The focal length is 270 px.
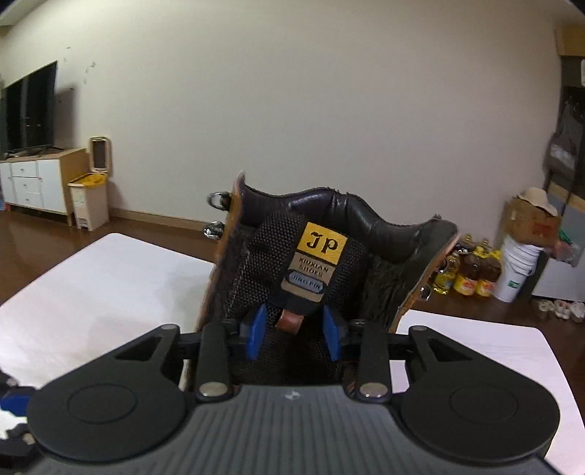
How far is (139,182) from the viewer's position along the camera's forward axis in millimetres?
1721

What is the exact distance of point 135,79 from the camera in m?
1.355

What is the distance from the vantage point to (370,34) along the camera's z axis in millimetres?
1203

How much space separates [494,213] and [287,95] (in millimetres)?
1651

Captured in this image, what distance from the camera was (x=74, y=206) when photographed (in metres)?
1.537

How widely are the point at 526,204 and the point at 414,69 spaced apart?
3.804 ft

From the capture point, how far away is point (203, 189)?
1.717 metres

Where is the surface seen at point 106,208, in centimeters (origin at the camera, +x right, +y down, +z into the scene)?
(-150.8, -33.1, 176.3)

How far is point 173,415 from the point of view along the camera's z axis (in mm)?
45

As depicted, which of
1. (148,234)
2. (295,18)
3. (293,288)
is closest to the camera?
(293,288)

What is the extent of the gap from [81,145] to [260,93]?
1552 millimetres

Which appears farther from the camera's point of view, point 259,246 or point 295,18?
point 295,18

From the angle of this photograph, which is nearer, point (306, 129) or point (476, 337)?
point (476, 337)

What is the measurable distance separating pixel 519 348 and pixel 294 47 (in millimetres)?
1697

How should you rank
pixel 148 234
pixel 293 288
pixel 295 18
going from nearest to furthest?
1. pixel 293 288
2. pixel 295 18
3. pixel 148 234

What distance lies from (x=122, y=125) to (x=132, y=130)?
0.108m

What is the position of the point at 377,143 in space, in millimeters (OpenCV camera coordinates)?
(485, -642, 1506)

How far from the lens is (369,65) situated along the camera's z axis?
1297 millimetres

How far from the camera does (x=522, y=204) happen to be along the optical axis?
4.513 feet

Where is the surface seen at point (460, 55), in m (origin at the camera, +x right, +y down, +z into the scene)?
(1.050, -1.247, 1.172)

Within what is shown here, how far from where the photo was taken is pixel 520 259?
1435 mm

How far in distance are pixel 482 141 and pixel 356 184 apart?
3.143 ft
